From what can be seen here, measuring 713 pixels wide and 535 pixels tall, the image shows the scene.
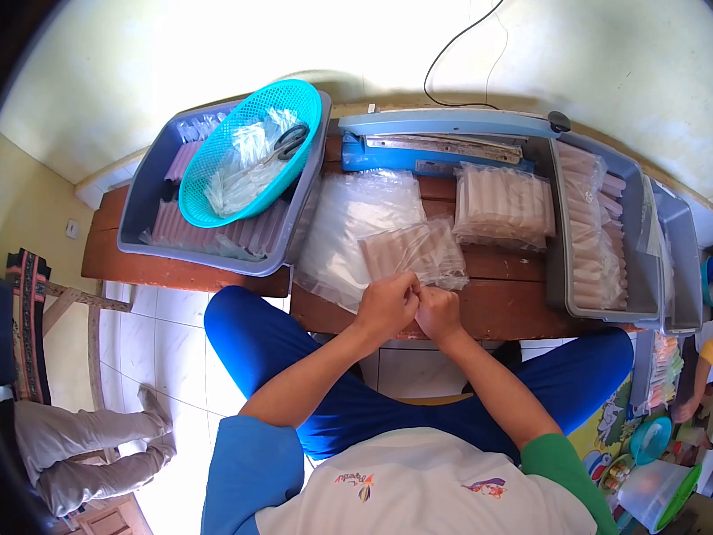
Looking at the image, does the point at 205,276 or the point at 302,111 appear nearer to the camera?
the point at 302,111

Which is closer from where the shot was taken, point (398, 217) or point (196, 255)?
point (196, 255)

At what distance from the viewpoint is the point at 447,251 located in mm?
477

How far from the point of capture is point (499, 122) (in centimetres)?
37.0

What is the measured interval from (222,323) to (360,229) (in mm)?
308

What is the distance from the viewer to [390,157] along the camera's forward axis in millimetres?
510

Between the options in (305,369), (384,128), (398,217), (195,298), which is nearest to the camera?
(305,369)

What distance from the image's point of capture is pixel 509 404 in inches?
12.72

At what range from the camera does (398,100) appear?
0.518 m

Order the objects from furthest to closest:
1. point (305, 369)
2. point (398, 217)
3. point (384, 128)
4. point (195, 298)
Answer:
1. point (195, 298)
2. point (398, 217)
3. point (384, 128)
4. point (305, 369)

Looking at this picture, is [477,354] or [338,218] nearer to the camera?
[477,354]

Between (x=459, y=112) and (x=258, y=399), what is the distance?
1.829ft

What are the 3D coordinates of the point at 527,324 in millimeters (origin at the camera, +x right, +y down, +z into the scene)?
(330, 110, 450)

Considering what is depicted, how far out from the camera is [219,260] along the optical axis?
398 millimetres

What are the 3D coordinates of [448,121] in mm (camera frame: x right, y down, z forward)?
(147, -246, 392)

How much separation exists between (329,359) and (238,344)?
15.5cm

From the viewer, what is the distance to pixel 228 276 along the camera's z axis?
0.544 m

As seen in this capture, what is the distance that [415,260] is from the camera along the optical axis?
47.4cm

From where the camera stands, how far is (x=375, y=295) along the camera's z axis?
38.6 cm

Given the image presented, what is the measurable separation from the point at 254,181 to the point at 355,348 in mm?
340

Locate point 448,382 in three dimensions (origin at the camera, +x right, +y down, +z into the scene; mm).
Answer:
(259, 332, 707)

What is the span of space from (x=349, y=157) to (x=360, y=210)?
0.356 ft

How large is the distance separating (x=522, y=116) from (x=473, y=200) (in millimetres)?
188
